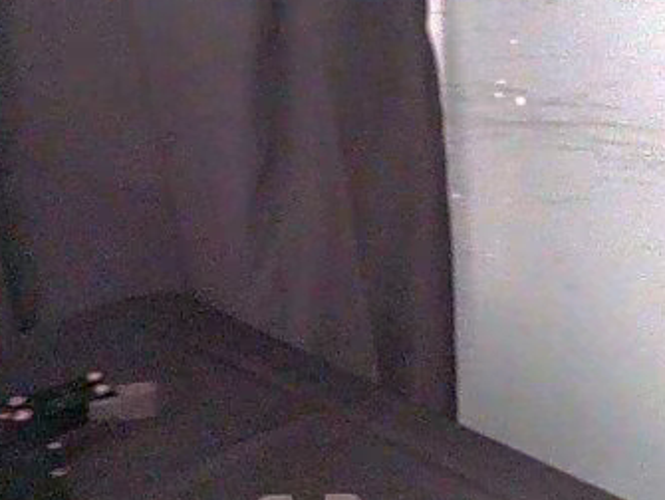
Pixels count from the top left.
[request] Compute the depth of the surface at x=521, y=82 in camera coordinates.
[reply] 819 mm.
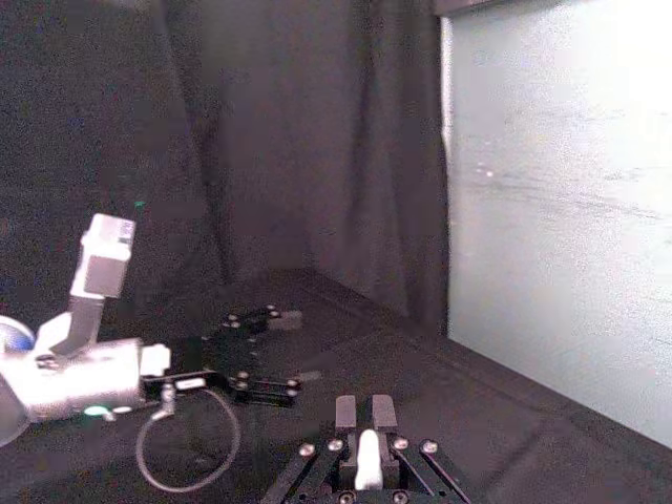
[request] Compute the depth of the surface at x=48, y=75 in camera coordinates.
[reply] 615 mm.
